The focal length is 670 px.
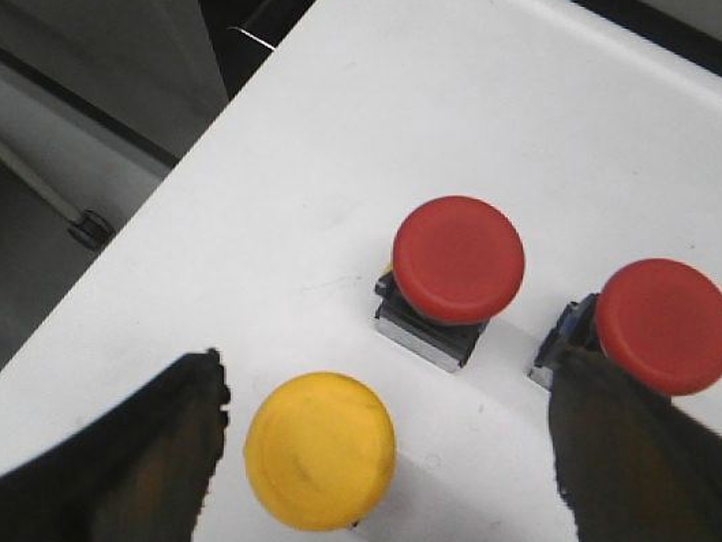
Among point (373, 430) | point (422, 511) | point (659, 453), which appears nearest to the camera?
point (659, 453)

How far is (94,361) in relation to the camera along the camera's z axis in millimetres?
252

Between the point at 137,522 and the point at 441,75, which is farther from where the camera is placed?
the point at 441,75

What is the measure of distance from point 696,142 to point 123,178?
955 mm

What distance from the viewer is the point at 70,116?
3.670ft

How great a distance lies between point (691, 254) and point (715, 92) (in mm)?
83

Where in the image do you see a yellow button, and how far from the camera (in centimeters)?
(321, 451), 17.2 centimeters

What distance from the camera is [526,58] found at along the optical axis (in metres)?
0.30

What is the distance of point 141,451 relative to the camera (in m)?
0.09

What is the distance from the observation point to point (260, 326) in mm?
257

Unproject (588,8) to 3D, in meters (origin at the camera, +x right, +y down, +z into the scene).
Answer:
(0.109, -0.126, 0.314)

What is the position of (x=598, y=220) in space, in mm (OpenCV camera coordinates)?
(99, -21, 274)

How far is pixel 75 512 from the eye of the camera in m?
0.07

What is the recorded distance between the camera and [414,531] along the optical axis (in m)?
0.23

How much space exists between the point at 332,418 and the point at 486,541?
9.5cm

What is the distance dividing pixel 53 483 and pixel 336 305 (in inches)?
7.38

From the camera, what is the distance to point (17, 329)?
999 millimetres

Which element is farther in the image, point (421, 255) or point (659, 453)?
point (421, 255)
